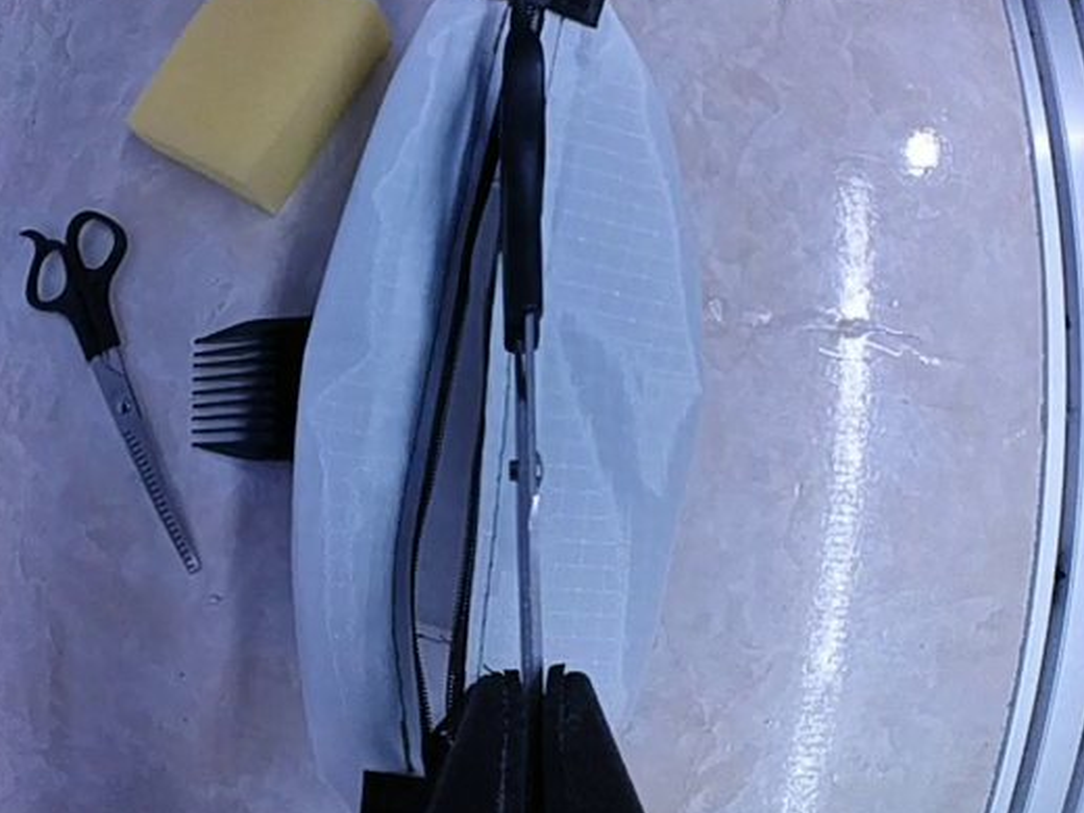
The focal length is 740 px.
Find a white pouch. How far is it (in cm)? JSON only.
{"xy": [582, 361], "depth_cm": 15.8}
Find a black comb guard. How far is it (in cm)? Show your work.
Pixel: (251, 388)
Opposite edges: (235, 456), (253, 322)
Size in pixels = sqrt((253 - 235)^2 + (456 - 322)^2) = 135 px
Actual size ≈ 4.8 cm
Distance = focal length * actual size / size in pixels = 740 * 4.8 / 135 = 26.3 cm
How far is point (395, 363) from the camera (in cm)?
15.0
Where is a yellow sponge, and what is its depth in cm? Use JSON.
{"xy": [259, 76], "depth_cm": 24.3}
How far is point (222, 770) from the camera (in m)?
0.23
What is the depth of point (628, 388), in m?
0.16
